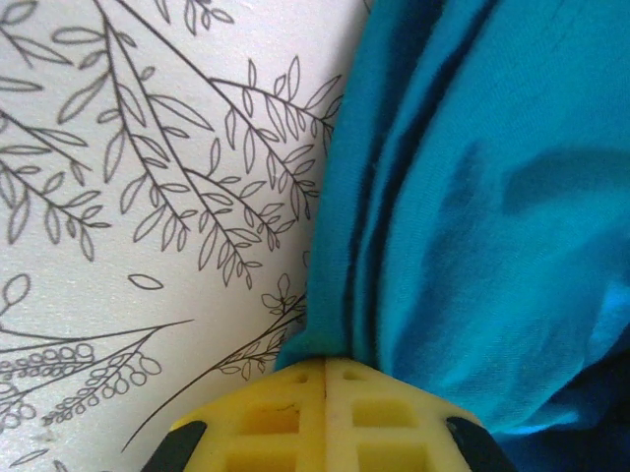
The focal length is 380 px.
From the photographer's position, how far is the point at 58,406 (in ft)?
0.211

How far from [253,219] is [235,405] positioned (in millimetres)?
34

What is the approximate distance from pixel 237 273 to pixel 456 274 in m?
0.053

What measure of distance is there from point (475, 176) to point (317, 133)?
1.57 inches

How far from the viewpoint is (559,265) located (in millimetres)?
116

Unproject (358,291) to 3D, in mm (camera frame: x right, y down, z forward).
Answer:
(9, 12, 82)

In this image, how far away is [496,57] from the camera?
7.5 centimetres

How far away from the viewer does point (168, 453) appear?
0.055m

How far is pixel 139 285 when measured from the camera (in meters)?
0.064

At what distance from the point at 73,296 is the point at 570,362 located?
0.477ft

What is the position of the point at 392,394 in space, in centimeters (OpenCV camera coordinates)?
(1.4, 3.0, 7.1)

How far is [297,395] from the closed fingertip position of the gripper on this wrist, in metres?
0.023

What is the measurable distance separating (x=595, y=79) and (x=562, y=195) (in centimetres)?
2.8

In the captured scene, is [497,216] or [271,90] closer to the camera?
[271,90]

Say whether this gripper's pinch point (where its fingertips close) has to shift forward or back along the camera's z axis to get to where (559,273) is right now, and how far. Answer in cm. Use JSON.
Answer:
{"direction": "forward", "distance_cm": 2.4}

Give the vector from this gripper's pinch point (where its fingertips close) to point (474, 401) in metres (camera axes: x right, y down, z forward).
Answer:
(0.044, 0.014, 0.018)

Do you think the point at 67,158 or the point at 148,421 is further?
the point at 148,421

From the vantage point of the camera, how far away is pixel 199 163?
0.062 m

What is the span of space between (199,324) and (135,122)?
38mm

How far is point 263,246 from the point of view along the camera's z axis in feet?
0.242

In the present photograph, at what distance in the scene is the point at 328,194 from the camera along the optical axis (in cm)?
7.3

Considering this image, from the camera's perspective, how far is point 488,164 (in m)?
0.088

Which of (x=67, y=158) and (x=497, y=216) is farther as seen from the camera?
(x=497, y=216)

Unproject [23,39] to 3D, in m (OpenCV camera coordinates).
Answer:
(-0.036, -0.024, 0.046)

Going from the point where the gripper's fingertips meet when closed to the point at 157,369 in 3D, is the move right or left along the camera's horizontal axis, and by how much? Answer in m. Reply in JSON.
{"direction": "left", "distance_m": 0.032}
